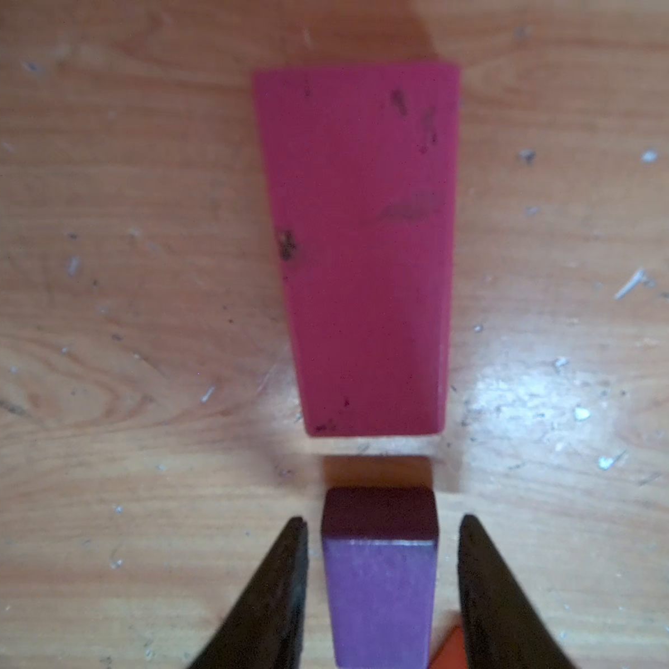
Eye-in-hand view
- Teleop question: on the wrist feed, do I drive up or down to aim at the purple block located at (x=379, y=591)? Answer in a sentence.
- To line up on the purple block located at (x=379, y=591), the camera view shows the gripper should go down.
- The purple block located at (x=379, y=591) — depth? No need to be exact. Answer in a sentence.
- Along the camera's viewing axis, the purple block located at (x=379, y=591) is 9 cm out.
